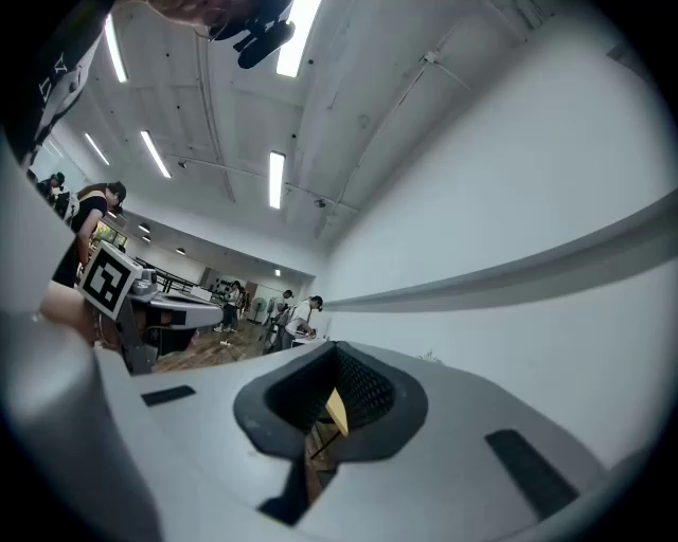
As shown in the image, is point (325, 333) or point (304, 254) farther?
point (304, 254)

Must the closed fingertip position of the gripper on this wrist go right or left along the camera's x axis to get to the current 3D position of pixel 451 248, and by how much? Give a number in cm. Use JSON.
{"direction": "right", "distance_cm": 66.8}

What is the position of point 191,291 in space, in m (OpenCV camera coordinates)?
(-3.621, 0.634, 3.092)

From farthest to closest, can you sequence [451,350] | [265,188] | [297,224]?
[297,224] > [265,188] > [451,350]

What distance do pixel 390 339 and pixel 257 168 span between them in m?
3.35

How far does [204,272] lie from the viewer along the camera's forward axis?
15.006ft

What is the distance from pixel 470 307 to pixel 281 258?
3.56m

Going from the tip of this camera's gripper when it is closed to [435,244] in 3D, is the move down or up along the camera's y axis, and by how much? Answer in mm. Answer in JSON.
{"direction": "up", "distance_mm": 197}

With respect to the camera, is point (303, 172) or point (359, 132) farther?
point (303, 172)

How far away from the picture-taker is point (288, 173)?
2.50 m

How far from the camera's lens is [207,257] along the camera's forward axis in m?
4.47

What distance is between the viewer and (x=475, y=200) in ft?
2.33

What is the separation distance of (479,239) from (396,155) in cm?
155.7

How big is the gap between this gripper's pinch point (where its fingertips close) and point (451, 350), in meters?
1.03

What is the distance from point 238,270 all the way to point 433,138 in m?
5.69

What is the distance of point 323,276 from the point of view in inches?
149.17

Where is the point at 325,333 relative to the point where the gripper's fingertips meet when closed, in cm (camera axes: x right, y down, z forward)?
(-22.6, 121.0, 271.8)

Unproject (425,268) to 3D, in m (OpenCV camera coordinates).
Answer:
(0.576, 0.016, 0.983)

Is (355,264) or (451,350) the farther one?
(355,264)

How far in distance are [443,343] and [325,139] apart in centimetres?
249.0

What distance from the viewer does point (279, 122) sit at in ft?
5.56

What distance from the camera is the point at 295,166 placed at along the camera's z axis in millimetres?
2246

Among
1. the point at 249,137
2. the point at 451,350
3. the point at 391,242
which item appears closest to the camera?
the point at 451,350

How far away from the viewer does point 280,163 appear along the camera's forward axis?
1772 mm

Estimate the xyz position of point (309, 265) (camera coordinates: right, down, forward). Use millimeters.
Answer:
(-688, -20, 3815)

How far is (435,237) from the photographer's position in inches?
37.88

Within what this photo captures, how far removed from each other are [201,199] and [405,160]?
177.38 inches
